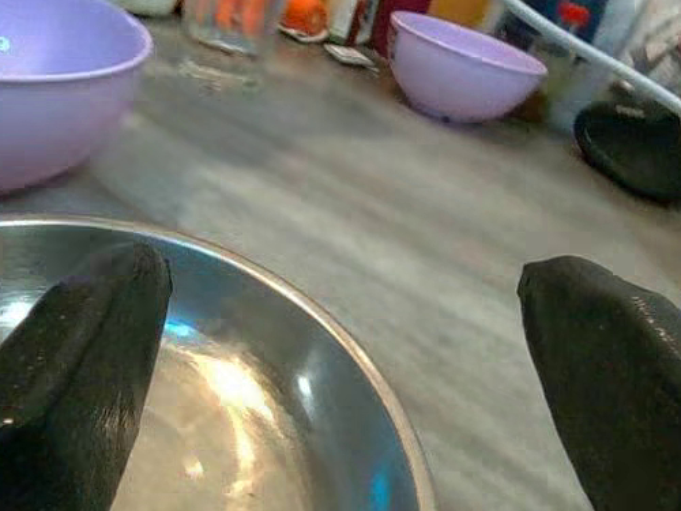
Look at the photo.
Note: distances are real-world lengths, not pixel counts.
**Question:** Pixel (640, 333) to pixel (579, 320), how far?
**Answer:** 0.5 in

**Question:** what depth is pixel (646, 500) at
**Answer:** 2.7 in

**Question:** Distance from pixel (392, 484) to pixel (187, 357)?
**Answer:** 2.8 in

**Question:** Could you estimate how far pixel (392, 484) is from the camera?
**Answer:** 5.4 in

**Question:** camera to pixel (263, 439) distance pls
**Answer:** 6.1 in

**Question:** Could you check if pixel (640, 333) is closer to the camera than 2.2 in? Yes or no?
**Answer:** no

